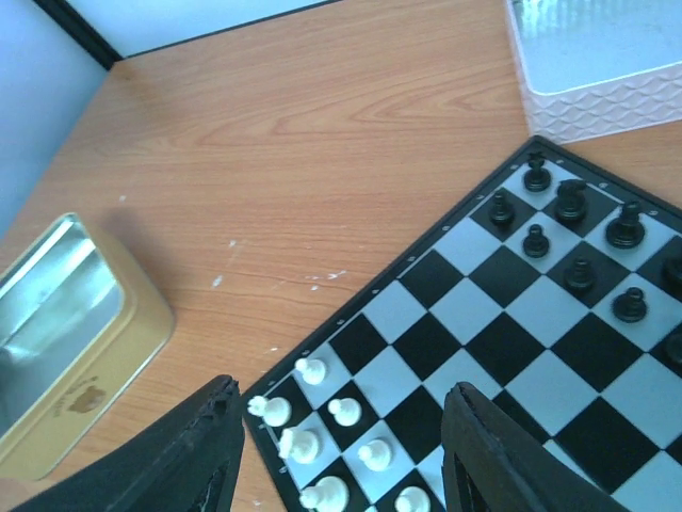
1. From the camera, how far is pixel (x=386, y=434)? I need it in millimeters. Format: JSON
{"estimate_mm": 238}
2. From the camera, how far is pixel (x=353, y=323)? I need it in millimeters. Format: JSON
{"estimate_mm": 280}
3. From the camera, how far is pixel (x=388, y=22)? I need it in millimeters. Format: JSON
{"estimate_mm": 449}
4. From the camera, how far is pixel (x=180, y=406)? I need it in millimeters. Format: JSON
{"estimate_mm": 72}
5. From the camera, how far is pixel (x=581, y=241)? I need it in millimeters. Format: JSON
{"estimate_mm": 244}
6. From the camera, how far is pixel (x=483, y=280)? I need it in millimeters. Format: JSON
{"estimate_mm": 258}
